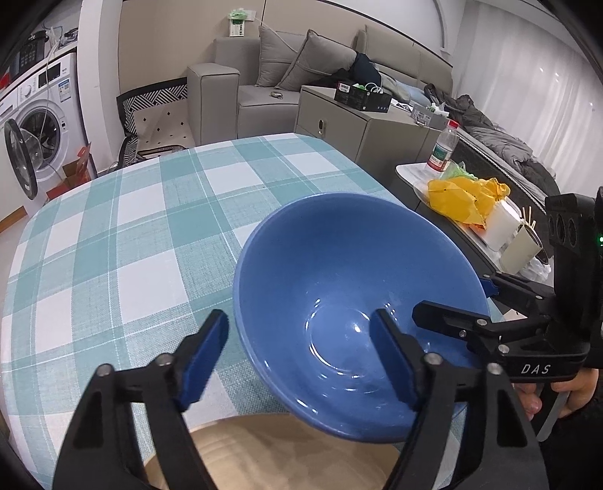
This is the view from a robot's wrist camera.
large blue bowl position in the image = 339,279
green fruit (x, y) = not found
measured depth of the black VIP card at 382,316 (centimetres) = black VIP card not visible
